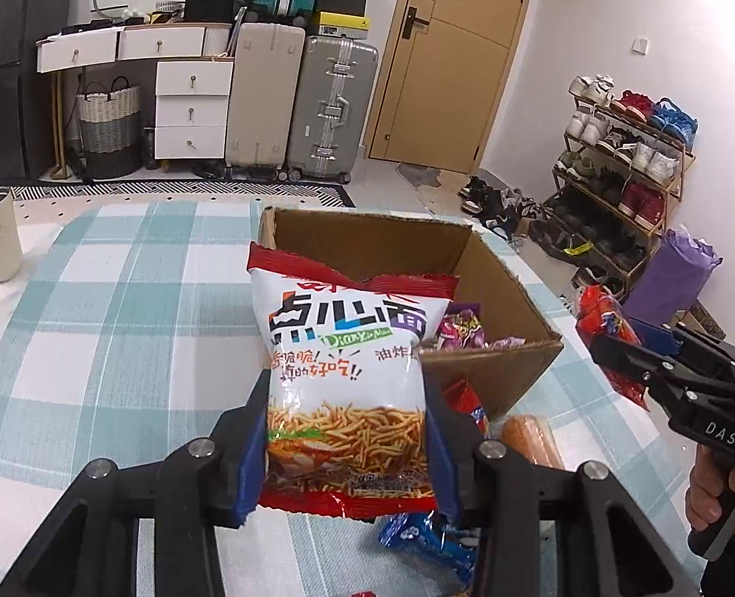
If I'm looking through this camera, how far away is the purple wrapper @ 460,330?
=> around 28.2cm
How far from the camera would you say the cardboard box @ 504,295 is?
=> around 29.2cm
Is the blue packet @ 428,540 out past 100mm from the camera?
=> yes
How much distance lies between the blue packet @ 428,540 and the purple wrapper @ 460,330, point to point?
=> around 16.2cm
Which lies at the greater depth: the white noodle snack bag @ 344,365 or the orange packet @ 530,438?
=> the orange packet
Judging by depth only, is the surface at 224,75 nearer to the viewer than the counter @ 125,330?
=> no
